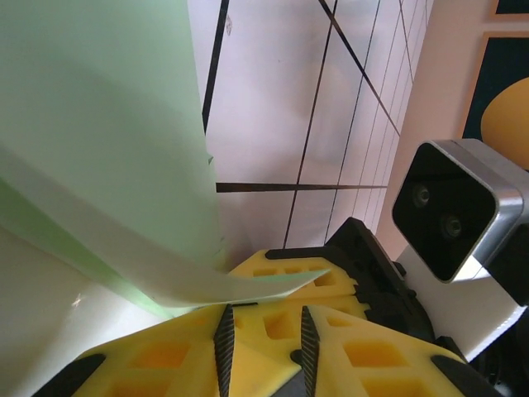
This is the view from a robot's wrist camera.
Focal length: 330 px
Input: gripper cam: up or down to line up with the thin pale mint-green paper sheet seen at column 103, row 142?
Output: up
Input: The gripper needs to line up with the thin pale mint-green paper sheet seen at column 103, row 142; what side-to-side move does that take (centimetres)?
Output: left 4.0 centimetres
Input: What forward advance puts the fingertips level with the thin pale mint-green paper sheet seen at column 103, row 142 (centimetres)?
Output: 0.8 centimetres
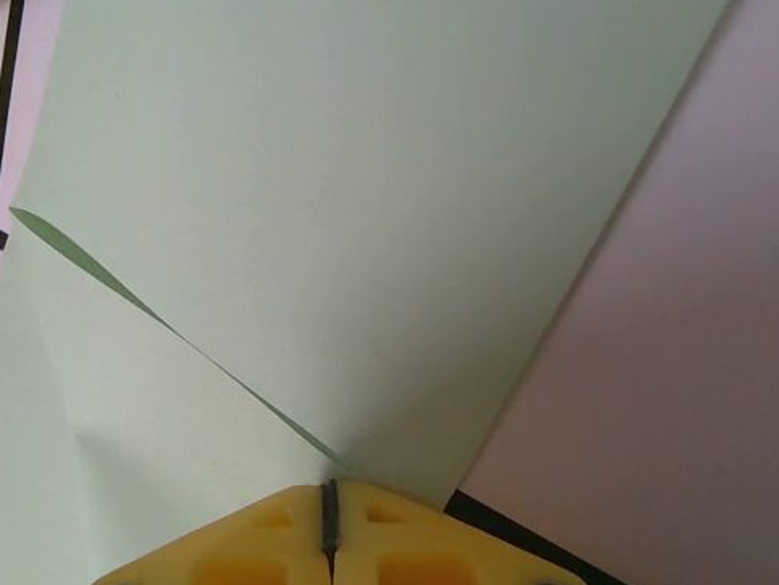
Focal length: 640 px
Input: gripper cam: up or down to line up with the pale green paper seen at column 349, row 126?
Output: up
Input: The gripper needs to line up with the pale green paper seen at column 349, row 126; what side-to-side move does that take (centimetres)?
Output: right 0.2 centimetres
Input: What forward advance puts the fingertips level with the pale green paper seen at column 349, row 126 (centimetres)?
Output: 1.9 centimetres
